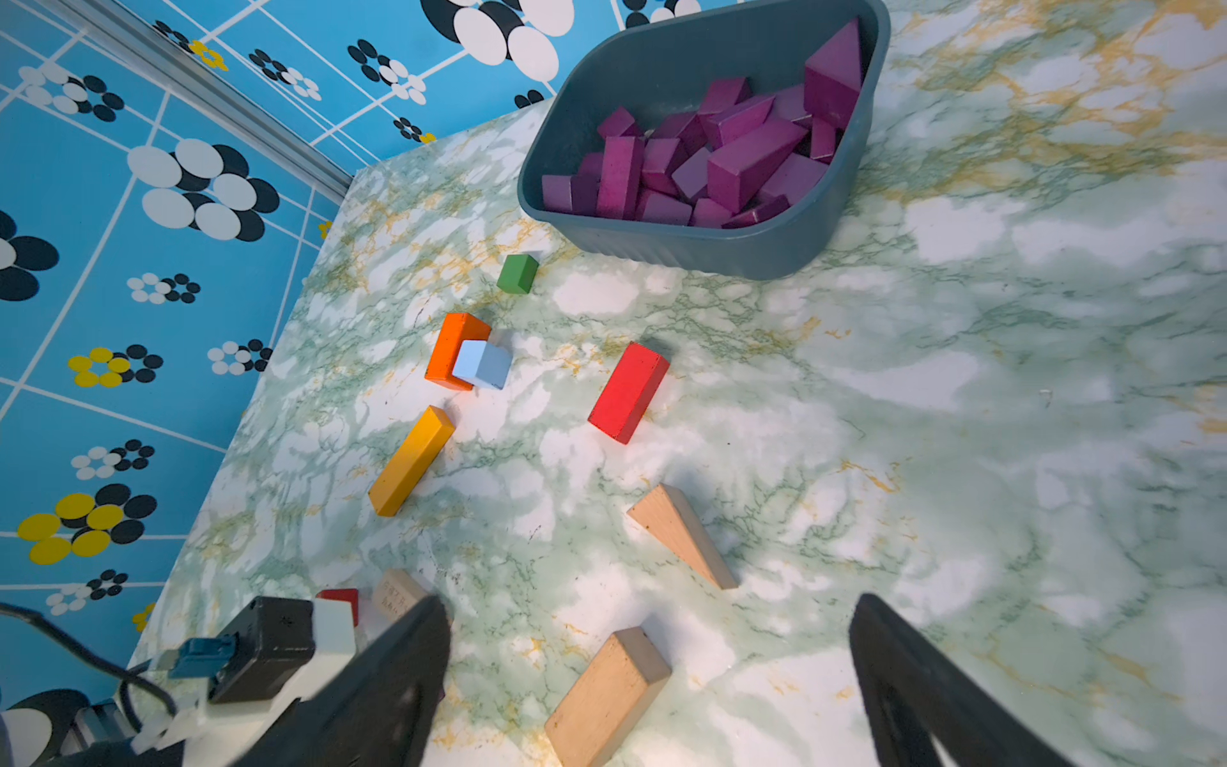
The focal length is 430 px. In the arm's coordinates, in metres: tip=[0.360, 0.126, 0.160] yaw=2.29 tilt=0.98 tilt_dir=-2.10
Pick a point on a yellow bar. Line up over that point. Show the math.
Yellow bar: pixel (411, 459)
Spot straight below the gripper: (765, 608)
Offset right in the picture ≈ -0.276 m
Offset up in the picture ≈ 0.098 m
Picture right, in the arm's axes = (cos(yaw), sin(yaw)) = (cos(2.29), sin(2.29)) = (-0.659, 0.752)
Picture up, in the arm's axes = (-sin(yaw), cos(yaw)) = (-0.752, -0.659)
Move = offset right * picture right + offset up * picture up = -0.276 * (-0.659, 0.752) + 0.098 * (-0.752, -0.659) = (0.108, -0.272) m
Target = tip + move = (0.360, 0.126) + (0.108, -0.272) = (0.468, -0.146) m
Distance to move = sqrt(0.108^2 + (-0.272)^2) = 0.293 m
Lined up already (within 0.02 m)? 0.293 >= 0.02, so no
